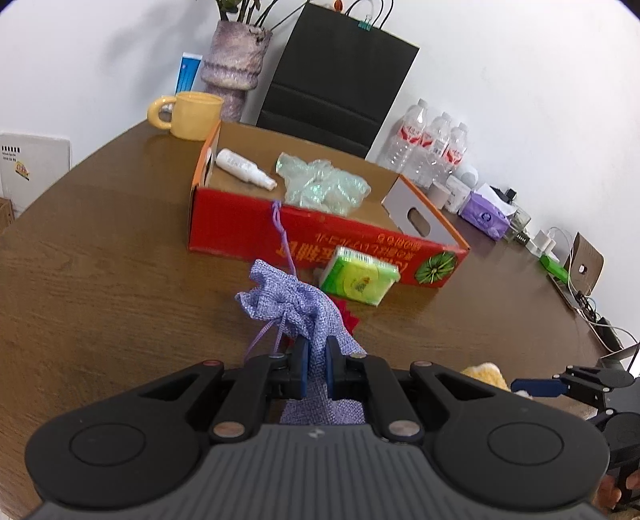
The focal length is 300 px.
Straight-line distance, the purple drawstring pouch at (296, 303) to the flower vase at (236, 67)? Tell me briefly.
About 565 millimeters.
Report the point-to-point distance between the yellow mug at (192, 114) and the black paper bag at (340, 76). Tell me briefly.
304 millimeters or so.
Judging from the image, how far is the spot at pixel (386, 397) from the crumpled plastic bag at (323, 184)? Tell me briefly.
About 350 millimeters, straight-line.
Say which is more distant from the camera: the purple drawstring pouch at (296, 303) or the white bottle at (244, 165). Tell me briefly.
The white bottle is the more distant one.
How far is the red cardboard box at (304, 236) from the spot at pixel (176, 100)? Tell me briefly.
About 393 millimeters apart.
What's the camera depth reading for the flower vase at (236, 67)? Tell me briefly.
Estimated at 491 millimeters.
Length of the straight line joining the white bottle at (244, 165) and the spot at pixel (559, 243)? Tell me briefly.
The distance is about 1254 millimeters.
